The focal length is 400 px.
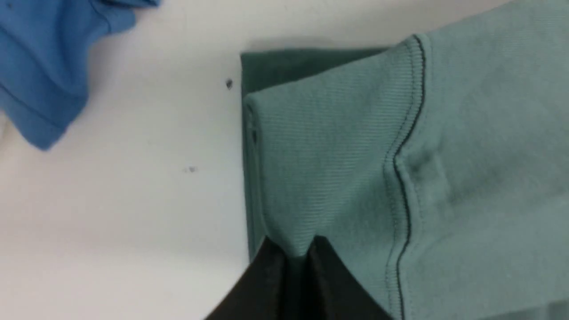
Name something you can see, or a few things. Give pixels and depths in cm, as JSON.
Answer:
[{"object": "blue cloth", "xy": [39, 66], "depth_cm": 17.1}]

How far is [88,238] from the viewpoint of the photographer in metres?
0.201

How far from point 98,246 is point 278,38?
5.30 inches

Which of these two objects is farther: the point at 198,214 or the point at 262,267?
the point at 198,214

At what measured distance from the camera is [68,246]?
203 mm

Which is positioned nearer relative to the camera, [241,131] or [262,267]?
[262,267]

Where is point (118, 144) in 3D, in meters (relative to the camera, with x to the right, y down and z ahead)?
(-0.081, -0.010, 0.195)

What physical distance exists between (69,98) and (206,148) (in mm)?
63

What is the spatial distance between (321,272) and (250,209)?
10.5 cm

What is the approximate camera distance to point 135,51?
190mm

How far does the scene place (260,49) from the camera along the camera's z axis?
184 mm

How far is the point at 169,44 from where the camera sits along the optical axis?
188 millimetres

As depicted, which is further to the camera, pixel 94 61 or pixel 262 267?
pixel 94 61

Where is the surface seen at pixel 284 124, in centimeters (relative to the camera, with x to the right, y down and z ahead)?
(-0.1, -1.3, 12.9)

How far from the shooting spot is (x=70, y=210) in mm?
201

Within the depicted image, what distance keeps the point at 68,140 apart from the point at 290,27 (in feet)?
0.394

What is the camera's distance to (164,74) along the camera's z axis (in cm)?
18.9

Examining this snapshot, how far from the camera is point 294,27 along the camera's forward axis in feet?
0.596
